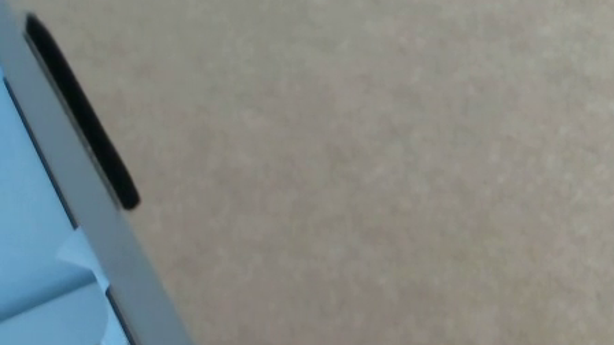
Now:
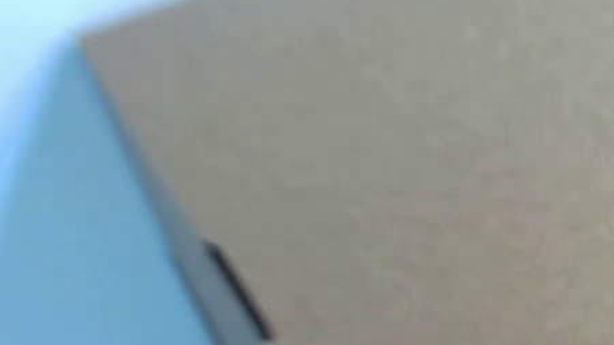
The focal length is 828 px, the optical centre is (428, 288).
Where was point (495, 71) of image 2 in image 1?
out of view
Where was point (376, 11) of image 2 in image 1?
out of view
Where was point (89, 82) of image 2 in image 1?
out of view
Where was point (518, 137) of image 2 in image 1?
out of view
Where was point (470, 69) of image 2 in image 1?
out of view
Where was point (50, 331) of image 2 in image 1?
out of view
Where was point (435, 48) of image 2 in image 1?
out of view
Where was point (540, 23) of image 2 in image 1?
out of view
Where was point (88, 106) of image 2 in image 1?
out of view
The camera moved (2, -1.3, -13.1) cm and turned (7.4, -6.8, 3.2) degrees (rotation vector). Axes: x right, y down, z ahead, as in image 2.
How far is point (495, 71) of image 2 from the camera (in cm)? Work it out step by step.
Same point in image 1: out of view, so can't triangulate
Estimated depth ~ 35.2 cm
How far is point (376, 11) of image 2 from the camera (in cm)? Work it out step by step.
Same point in image 1: out of view, so can't triangulate
Estimated depth ~ 38.2 cm
